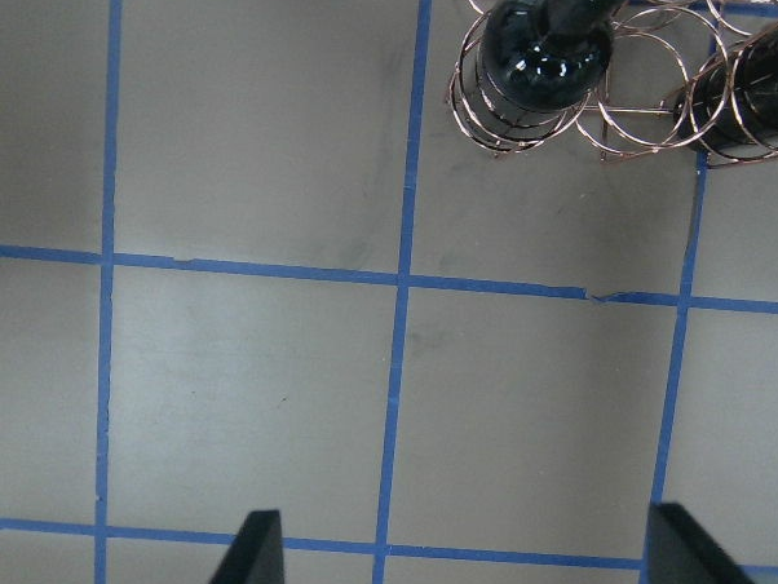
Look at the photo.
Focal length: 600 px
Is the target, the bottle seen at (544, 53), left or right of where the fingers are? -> right
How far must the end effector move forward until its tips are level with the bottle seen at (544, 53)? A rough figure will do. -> 0.16 m
